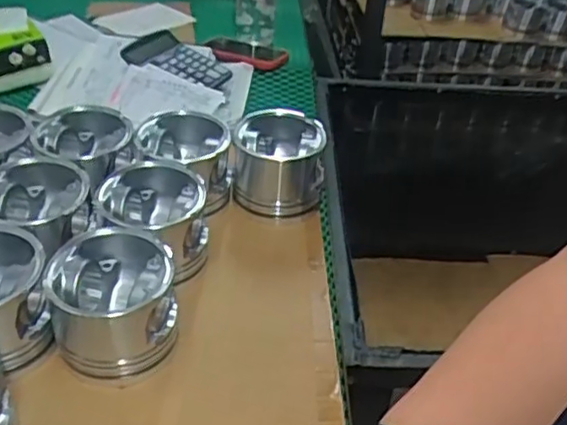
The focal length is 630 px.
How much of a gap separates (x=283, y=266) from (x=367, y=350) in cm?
15.9

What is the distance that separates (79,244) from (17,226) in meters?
0.067

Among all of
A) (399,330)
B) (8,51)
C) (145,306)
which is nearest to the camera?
(145,306)

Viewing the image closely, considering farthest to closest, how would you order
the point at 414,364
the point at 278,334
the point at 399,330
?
the point at 399,330 → the point at 414,364 → the point at 278,334

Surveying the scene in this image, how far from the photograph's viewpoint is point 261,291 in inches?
28.23

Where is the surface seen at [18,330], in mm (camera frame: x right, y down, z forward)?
(-239, 106, 567)

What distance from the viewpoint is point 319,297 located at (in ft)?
2.376

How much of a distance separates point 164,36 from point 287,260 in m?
0.565

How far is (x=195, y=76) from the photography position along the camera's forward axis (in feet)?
3.578

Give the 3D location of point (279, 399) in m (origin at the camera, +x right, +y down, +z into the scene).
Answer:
(-0.004, 0.177, 0.596)

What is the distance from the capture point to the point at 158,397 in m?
0.581

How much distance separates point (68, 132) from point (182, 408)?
41.3 centimetres

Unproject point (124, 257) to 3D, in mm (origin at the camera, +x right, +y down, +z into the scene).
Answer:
(-159, 45, 627)

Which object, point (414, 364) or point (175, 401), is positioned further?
point (414, 364)

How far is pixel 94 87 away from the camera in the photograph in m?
1.069

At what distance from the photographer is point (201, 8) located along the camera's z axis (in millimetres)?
1630

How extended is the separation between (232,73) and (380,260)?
41.40 inches

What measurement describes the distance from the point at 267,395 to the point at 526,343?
13.38 inches

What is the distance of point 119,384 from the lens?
1.939 feet

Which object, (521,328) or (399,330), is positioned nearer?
(521,328)

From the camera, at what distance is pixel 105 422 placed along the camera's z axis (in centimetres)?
55.2

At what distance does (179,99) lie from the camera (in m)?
1.048

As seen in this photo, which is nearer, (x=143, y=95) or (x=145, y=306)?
(x=145, y=306)
